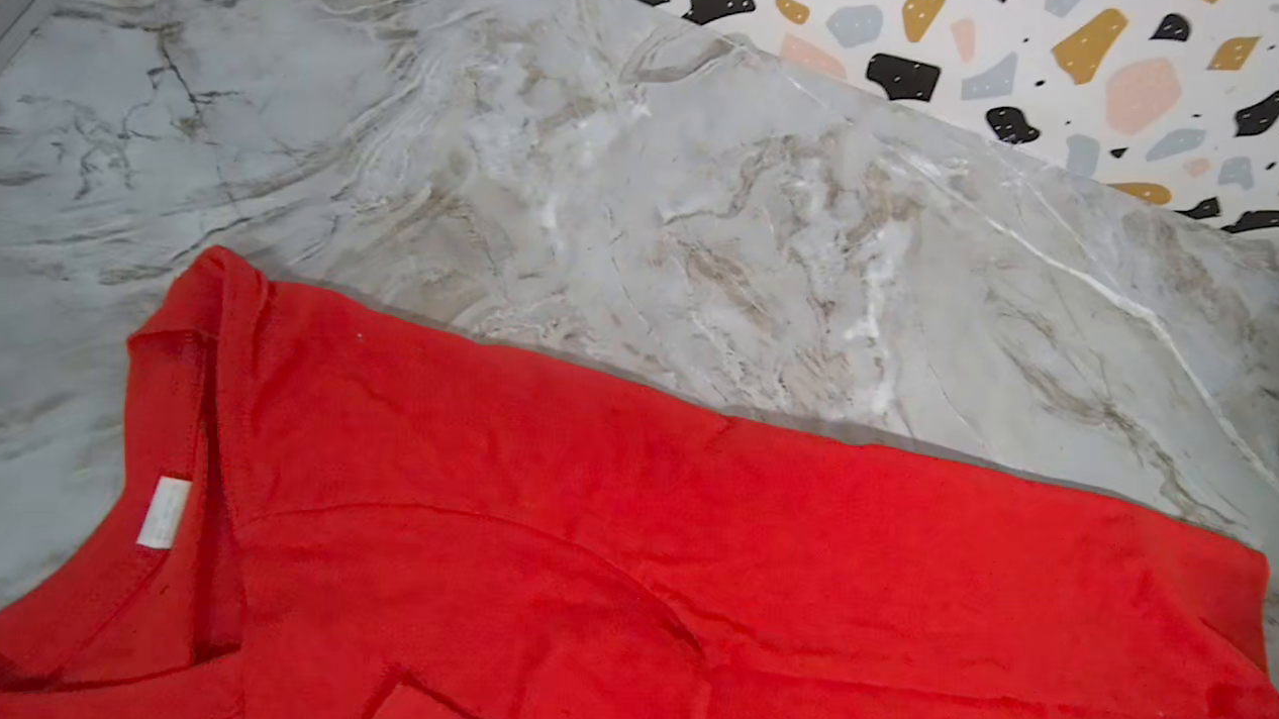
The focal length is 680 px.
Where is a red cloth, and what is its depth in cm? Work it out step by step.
Pixel: (710, 606)
Edges: (11, 606), (1259, 606)
Span in pixels = 1259 − 11 = 1248 px
Real span ≈ 62.3 cm
Depth = focal length × real span / span in pixels = 680 × 62.3 / 1248 = 33.9 cm
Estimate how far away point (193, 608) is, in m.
0.266
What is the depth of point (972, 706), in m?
0.345
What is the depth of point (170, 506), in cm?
27.3
